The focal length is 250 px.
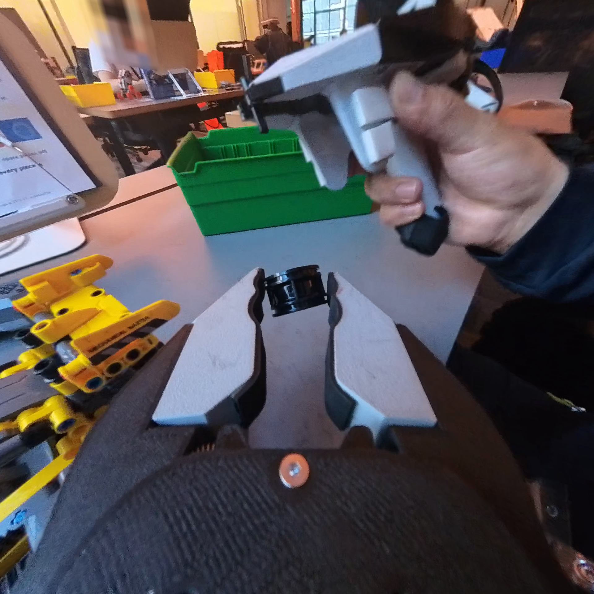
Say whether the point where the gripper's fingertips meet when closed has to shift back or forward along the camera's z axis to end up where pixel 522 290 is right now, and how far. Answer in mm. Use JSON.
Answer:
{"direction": "forward", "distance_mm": 47}

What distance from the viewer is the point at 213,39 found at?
4650mm

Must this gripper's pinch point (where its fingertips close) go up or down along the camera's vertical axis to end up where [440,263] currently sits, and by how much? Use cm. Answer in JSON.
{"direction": "up", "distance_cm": 2.5}

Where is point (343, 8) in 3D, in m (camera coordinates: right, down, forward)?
(0.885, -5.523, 4.766)

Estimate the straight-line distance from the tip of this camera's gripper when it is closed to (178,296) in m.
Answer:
0.185

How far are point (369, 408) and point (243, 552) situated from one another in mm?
39

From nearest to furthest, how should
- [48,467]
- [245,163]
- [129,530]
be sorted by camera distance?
1. [129,530]
2. [48,467]
3. [245,163]

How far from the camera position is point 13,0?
10.670 ft

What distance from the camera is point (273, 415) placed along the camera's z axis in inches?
7.11

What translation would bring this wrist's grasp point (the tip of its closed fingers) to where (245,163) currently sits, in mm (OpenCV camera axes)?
(-64, -153, 161)

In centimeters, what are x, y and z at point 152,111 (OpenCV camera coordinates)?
(-83.5, -107.7, 144.5)

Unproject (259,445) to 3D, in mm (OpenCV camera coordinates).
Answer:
(-25, 99, 167)

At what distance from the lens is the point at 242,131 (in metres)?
0.452

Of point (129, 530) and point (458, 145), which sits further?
point (458, 145)

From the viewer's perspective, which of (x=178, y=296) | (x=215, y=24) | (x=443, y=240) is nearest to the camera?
(x=443, y=240)

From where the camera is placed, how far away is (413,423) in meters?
0.062

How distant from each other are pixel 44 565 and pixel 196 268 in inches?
11.81

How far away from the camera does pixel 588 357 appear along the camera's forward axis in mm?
476

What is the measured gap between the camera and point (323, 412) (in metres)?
0.181

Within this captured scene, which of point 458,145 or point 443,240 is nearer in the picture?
point 458,145

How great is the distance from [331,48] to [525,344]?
751mm

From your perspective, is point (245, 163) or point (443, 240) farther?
point (245, 163)

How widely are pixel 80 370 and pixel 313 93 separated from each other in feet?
0.507

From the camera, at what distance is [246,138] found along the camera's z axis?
1.515ft

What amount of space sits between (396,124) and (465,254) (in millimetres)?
225

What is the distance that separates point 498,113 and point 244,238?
1.767ft

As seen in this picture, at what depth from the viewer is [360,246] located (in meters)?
0.334
